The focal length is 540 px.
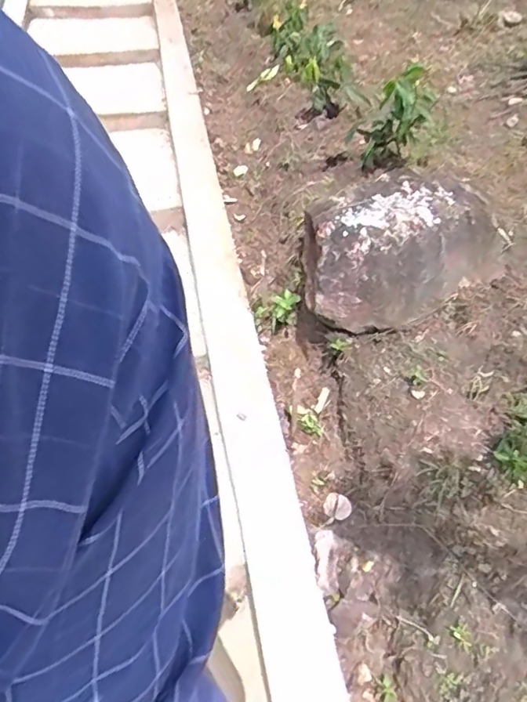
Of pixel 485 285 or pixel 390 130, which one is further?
pixel 390 130

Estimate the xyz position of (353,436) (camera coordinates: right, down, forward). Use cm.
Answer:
(21.9, 20.9, 132.0)

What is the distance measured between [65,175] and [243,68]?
2797mm

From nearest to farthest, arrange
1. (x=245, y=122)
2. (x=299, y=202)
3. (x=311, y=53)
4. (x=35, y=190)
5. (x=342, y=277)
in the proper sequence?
(x=35, y=190) → (x=342, y=277) → (x=299, y=202) → (x=311, y=53) → (x=245, y=122)

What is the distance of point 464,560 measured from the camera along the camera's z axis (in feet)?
3.456

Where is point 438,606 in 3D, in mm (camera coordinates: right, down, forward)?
(336, 491, 1039)

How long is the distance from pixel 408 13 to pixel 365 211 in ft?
5.269

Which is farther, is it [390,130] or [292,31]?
[292,31]

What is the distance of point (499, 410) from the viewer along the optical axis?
1.218m

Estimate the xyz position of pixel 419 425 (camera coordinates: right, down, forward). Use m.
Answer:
(0.350, 0.168, 1.219)

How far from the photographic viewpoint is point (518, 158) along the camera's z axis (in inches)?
63.65

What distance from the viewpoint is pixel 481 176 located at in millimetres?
1619

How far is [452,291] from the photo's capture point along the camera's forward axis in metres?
1.333

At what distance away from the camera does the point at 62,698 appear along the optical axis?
196mm

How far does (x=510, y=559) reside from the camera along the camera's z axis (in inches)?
40.84

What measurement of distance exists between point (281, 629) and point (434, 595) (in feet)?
1.010

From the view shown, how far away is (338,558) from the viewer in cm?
117.8

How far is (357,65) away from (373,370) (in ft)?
5.752

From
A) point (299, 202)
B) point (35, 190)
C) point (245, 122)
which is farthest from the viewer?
point (245, 122)

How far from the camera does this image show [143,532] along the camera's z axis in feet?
0.560

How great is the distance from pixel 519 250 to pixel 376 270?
403 millimetres

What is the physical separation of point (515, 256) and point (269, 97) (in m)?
1.398
